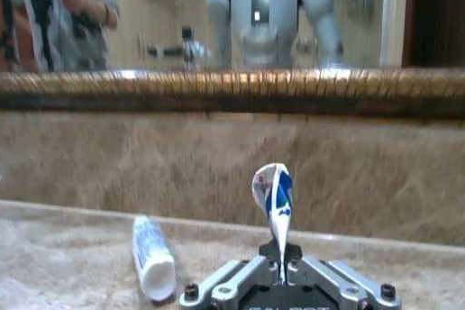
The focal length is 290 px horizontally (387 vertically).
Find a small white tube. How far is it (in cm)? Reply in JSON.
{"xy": [154, 259], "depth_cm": 29.0}
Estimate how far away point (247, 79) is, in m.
0.39
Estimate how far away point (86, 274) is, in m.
0.34
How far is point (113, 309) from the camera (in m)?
0.29
